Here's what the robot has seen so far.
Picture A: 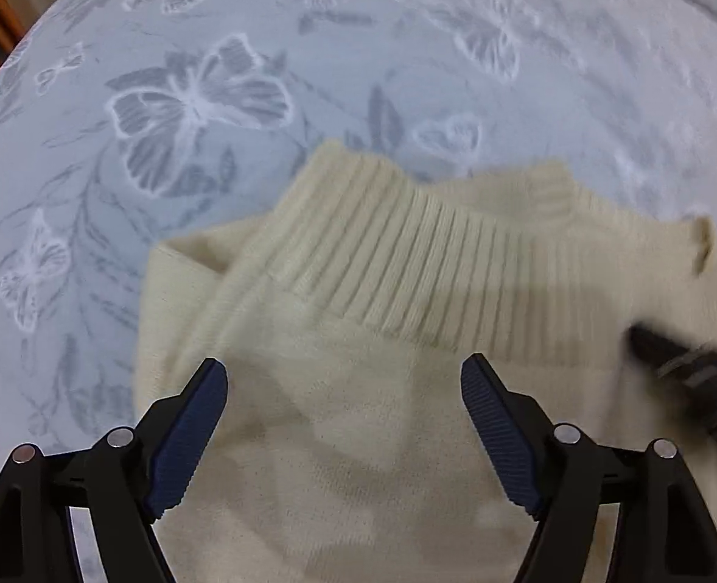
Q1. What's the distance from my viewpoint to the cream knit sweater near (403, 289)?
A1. 5.7 in.

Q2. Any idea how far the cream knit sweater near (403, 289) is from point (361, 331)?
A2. 0.9 in.

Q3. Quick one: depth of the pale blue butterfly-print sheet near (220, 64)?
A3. 8.4 in.

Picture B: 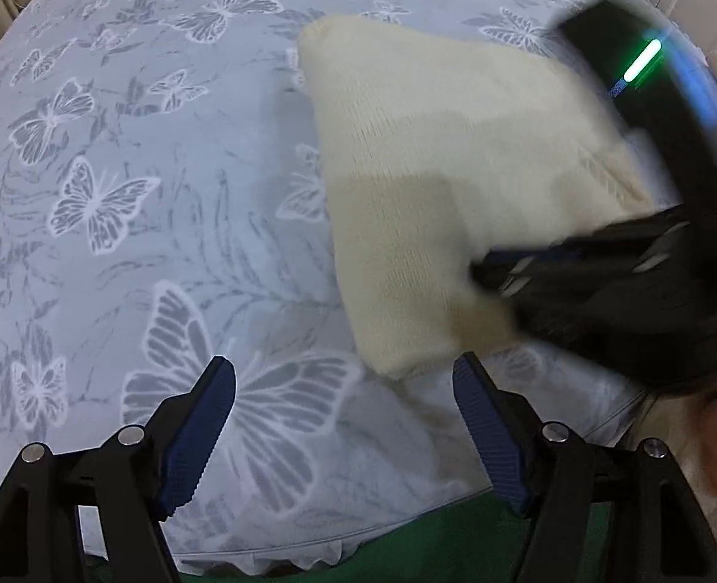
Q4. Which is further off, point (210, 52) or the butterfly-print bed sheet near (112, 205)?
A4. Point (210, 52).

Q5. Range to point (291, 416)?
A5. 8.4 in.

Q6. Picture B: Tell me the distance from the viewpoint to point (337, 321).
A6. 9.3 in.

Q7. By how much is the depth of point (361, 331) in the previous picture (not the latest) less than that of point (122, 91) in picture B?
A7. 6.5 in.

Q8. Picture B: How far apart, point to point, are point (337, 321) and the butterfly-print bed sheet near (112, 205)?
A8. 8.2 in.

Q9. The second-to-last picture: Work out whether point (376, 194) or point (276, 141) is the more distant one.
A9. Point (276, 141).

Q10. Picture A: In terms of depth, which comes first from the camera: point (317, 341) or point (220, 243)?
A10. Point (317, 341).

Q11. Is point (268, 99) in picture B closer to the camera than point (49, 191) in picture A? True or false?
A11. False.

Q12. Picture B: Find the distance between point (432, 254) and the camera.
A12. 7.2 in.

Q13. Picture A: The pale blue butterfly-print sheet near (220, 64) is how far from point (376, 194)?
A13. 6.6 in.

